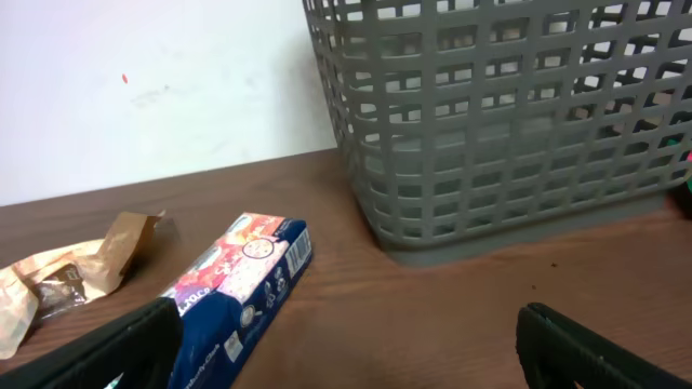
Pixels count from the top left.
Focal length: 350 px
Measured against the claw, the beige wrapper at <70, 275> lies left.
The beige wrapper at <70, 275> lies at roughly 351 millimetres from the camera.
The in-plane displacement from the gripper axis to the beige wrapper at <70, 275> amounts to 280 millimetres left and 155 millimetres down.
